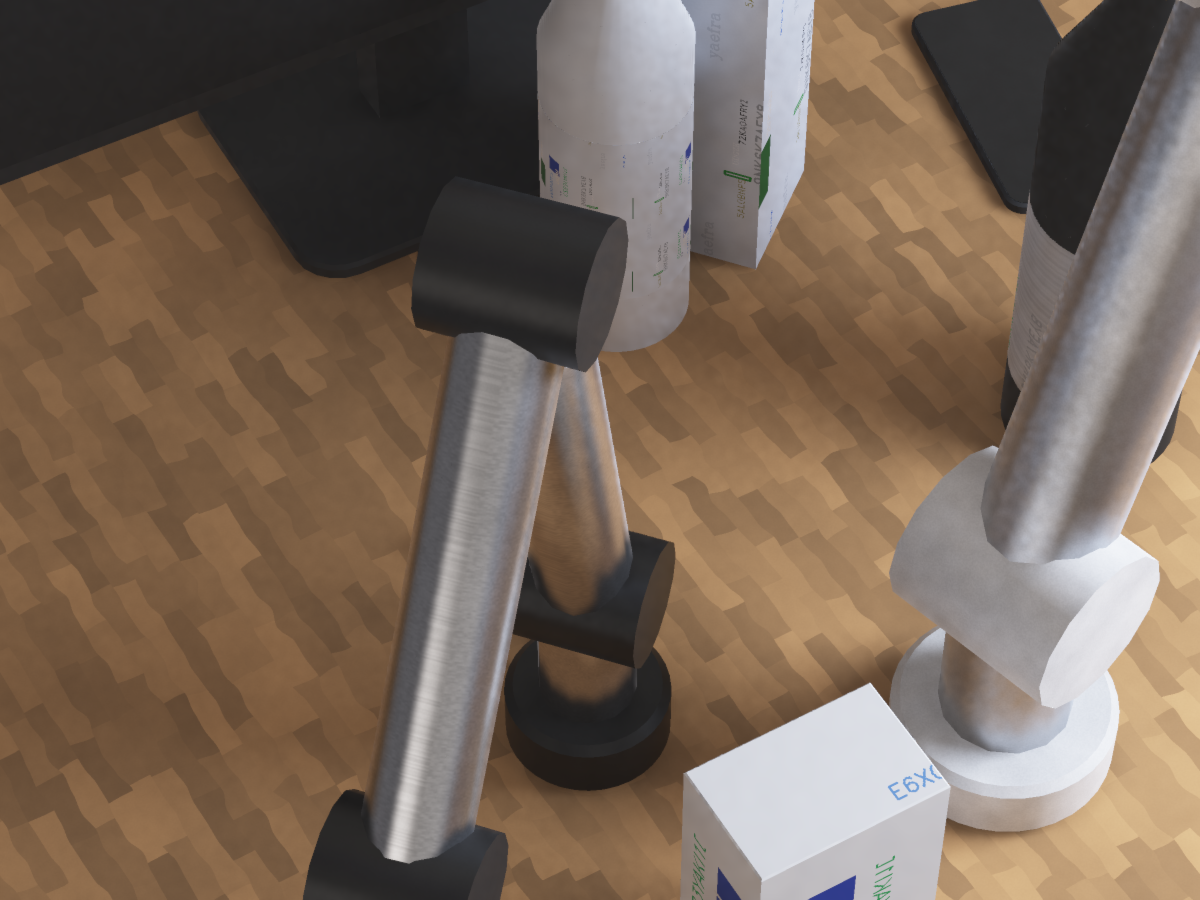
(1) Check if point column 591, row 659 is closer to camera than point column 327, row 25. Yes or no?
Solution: yes
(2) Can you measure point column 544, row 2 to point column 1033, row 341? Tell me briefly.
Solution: Roughly 0.40 m in a straight line.
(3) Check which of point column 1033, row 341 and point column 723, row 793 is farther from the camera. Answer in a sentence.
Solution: It would be point column 1033, row 341.
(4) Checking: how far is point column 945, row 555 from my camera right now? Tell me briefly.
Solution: Roughly 1.45 m.
